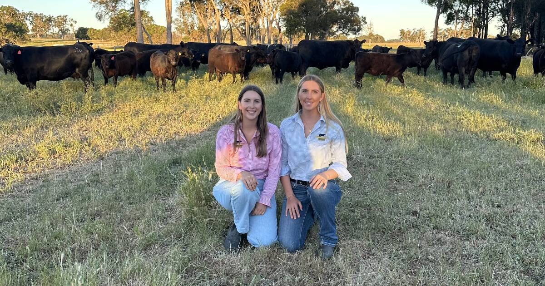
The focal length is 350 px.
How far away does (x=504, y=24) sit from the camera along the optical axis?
3684cm

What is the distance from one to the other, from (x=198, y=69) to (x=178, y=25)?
43.5 m

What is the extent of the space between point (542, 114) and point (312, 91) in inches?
258

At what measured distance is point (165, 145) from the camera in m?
5.77

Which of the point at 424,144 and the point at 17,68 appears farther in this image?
the point at 17,68

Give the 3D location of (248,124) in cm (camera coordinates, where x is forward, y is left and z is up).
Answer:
(314, 22, 16)

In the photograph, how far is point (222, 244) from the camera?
3074 mm

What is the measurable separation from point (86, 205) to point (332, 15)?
3746cm

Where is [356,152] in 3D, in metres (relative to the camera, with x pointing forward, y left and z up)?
(5.14, -1.22, -0.14)

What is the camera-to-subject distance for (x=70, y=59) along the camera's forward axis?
35.3 feet

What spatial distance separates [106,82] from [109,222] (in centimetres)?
988

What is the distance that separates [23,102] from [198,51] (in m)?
10.5

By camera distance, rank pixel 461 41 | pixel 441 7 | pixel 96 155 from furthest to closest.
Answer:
pixel 441 7
pixel 461 41
pixel 96 155

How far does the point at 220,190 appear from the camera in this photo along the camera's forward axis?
3.05m

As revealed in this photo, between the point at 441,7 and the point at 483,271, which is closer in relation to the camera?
the point at 483,271

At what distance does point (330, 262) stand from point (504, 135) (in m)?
4.54

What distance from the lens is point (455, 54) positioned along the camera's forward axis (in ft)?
35.6

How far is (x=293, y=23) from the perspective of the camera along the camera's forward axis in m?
36.9

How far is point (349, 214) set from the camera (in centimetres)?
350

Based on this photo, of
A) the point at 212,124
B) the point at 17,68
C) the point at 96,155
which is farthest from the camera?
the point at 17,68

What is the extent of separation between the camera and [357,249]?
2959 millimetres

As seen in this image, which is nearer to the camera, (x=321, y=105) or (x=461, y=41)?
(x=321, y=105)

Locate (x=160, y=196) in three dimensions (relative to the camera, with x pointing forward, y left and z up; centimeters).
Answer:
(396, 125, -60)
